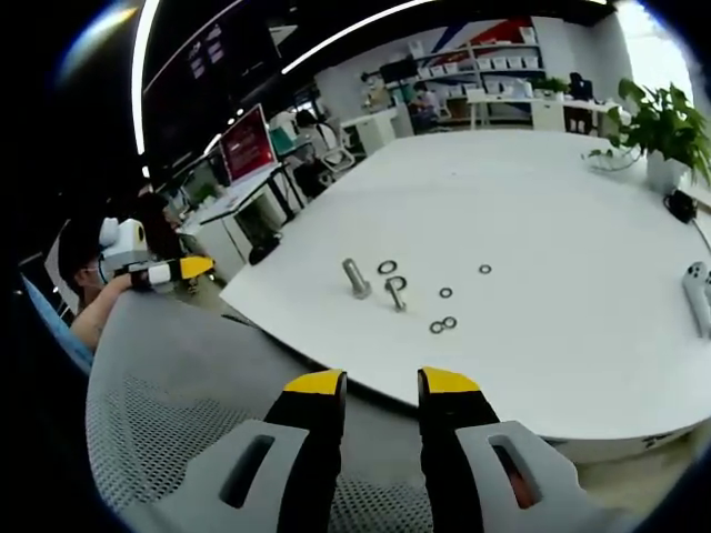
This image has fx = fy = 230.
Between the spot at (522, 334) and the spot at (417, 239), the one closer to the camera is the spot at (522, 334).
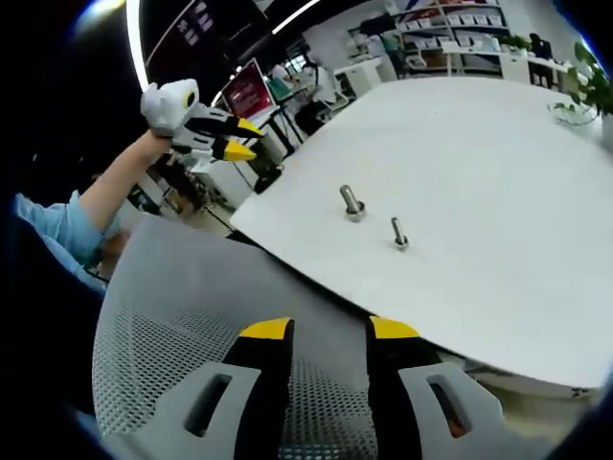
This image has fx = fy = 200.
Between the spot at (440, 282) and the spot at (327, 136), the one closer to the camera is the spot at (440, 282).
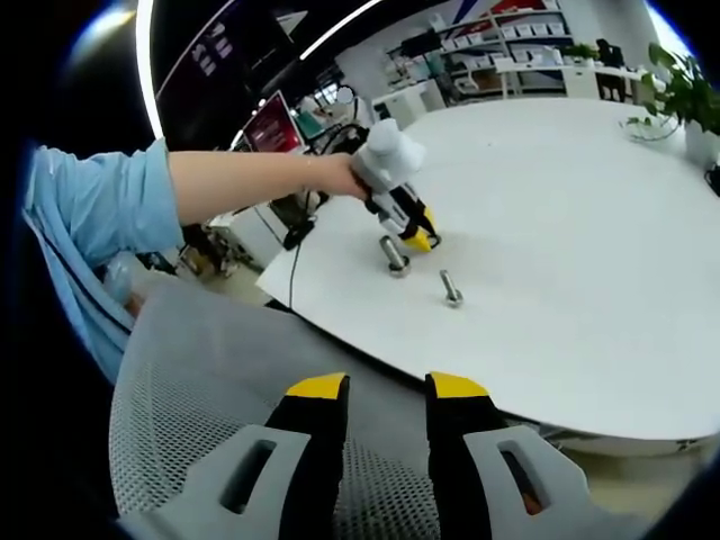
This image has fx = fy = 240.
Between the spot at (363, 287) and the spot at (545, 367), the one closer to the camera is the spot at (545, 367).
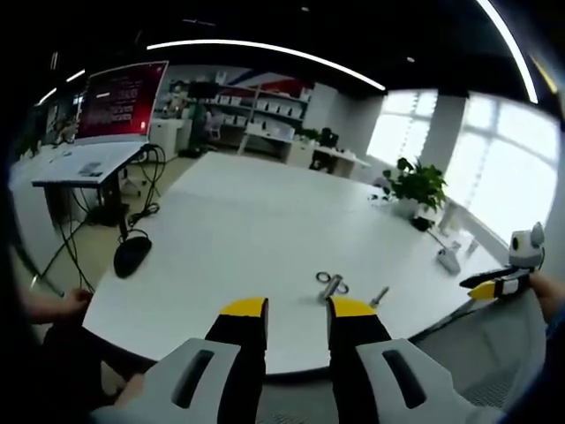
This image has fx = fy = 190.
Between the spot at (365, 272) and the spot at (324, 180), the one closer to the camera is the spot at (365, 272).
